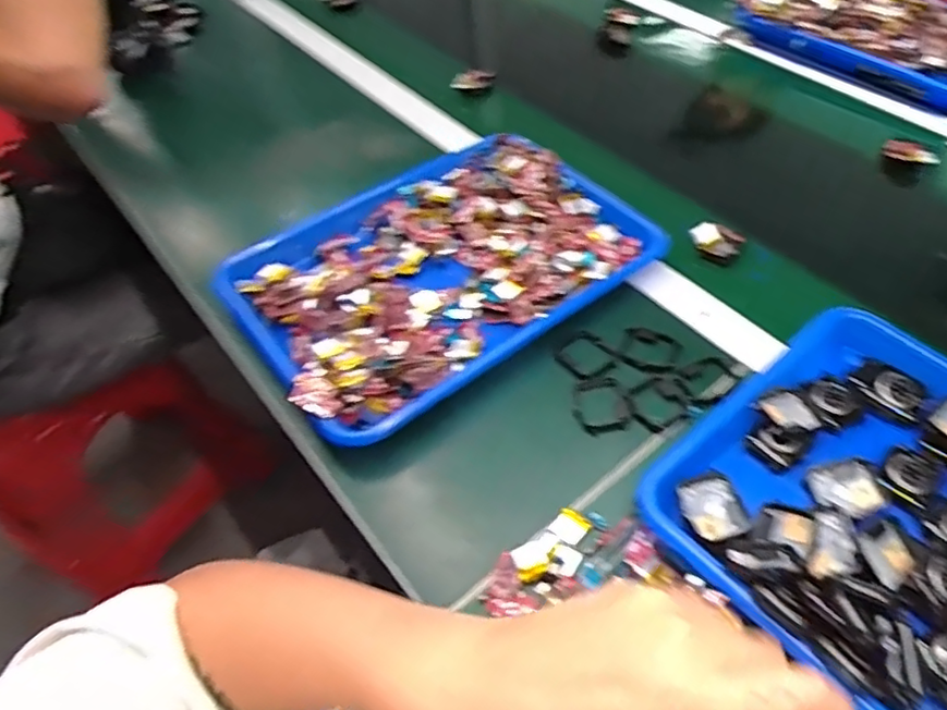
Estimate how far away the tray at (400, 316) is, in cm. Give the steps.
Opposite edges: (287, 400), (604, 190)
True span ≈ 33.6 cm
Apparent span = √((604 - 287)² + (400 - 190)²) = 380 px
Focal length ≈ 670 px
Distance from the camera = focal length × true span / apparent span = 670 × 33.6 / 380 = 59.2 cm
